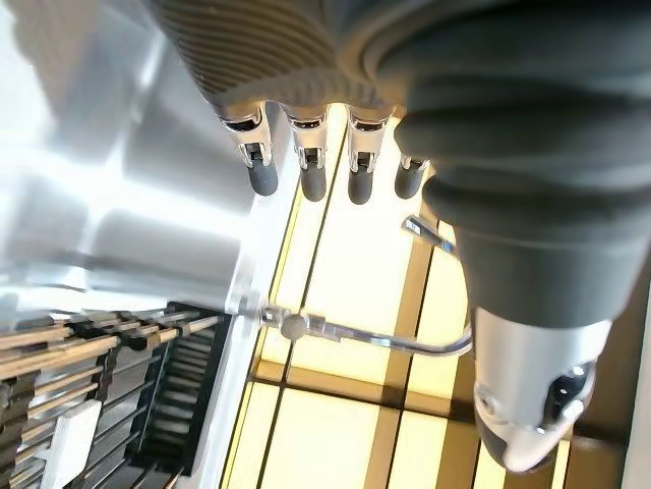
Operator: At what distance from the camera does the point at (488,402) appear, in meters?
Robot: 0.074
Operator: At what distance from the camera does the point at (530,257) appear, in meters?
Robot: 0.053
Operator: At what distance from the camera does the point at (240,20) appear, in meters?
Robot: 0.067
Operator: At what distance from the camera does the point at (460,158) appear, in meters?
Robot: 0.055
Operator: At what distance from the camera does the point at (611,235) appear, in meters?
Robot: 0.048
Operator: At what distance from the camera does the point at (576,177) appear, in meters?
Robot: 0.045
